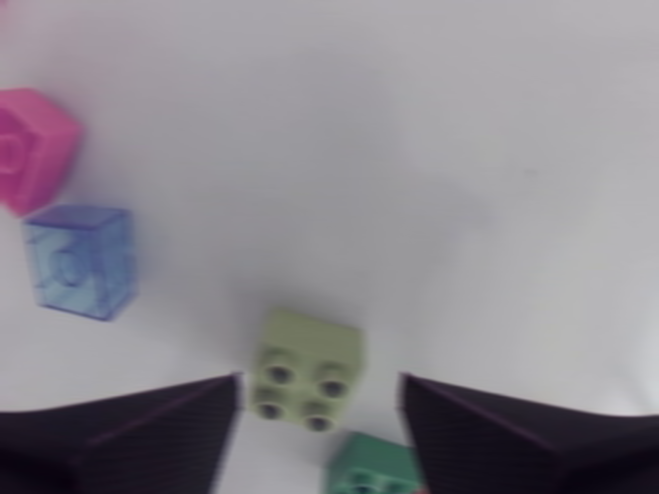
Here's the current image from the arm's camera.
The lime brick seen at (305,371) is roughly 1.2 inches across.
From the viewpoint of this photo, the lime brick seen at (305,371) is 4.4 inches away.
